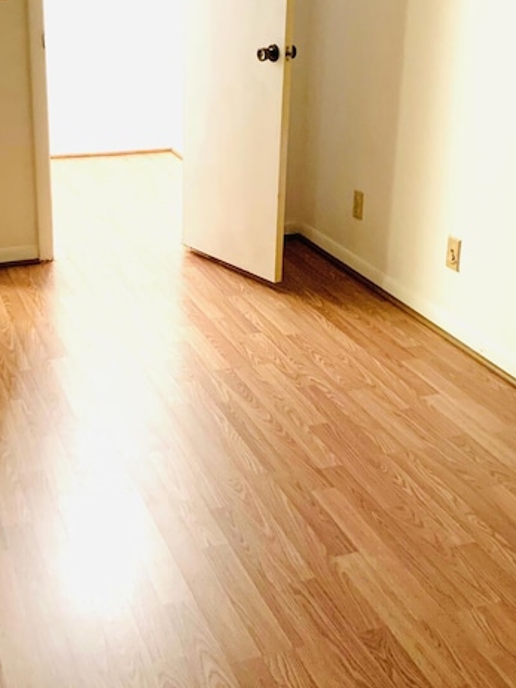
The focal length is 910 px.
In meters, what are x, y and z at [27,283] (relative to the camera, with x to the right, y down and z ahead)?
(-0.92, -0.24, 3.56)

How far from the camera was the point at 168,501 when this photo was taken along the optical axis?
226 cm

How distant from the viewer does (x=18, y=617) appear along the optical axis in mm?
1869

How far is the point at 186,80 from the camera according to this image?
3777 millimetres

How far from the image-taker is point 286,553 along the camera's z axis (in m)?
2.10

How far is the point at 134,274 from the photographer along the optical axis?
369 cm

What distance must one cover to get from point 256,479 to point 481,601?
0.62 meters

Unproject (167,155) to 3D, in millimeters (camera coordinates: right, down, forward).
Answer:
(-568, -1185, 5605)

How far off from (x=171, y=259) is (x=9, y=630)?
2.25 meters

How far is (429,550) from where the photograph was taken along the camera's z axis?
2141 mm

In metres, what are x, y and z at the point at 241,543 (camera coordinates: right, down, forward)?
(-0.04, 0.45, 2.13)

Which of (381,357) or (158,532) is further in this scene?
(381,357)

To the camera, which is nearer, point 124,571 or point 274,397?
point 124,571

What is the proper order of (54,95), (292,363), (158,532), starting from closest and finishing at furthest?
1. (158,532)
2. (292,363)
3. (54,95)

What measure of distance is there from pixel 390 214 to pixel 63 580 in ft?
6.70

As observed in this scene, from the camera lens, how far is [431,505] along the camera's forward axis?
2.30m

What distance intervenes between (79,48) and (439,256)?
3076 mm

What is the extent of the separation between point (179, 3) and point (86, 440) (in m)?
3.63

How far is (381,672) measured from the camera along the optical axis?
70.8 inches

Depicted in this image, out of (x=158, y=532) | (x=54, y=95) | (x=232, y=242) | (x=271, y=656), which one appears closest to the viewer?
(x=271, y=656)

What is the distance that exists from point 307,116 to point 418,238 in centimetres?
95

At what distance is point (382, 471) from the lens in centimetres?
243

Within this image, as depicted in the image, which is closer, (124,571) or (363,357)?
(124,571)
